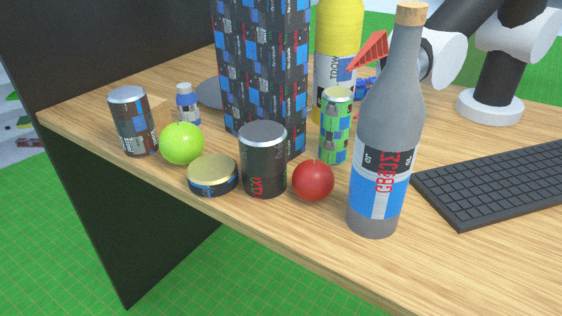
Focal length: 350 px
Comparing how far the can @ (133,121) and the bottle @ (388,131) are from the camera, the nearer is the bottle.
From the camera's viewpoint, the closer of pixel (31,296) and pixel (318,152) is pixel (318,152).
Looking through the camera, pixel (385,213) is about 45.8 centimeters away.
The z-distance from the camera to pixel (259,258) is 146.6 centimeters.
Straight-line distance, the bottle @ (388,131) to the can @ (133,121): 43.7 centimeters.
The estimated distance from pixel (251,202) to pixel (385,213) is 20.7 centimeters.
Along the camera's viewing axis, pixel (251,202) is 55.3 centimeters out.
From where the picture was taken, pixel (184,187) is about 58.5 centimeters away.
